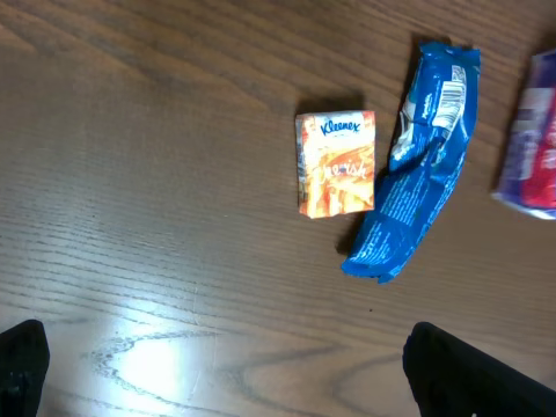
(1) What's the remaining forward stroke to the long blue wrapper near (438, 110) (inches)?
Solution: 8.0 inches.
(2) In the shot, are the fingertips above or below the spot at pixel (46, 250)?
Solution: Below.
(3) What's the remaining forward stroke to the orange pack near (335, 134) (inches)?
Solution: 7.3 inches.
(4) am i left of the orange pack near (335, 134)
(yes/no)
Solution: Yes.
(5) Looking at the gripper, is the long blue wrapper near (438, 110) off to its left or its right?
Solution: Right.
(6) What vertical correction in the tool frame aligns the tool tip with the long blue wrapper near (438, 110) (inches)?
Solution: 0.7 inches up.
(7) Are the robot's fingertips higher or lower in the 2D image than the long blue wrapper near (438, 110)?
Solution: Lower.
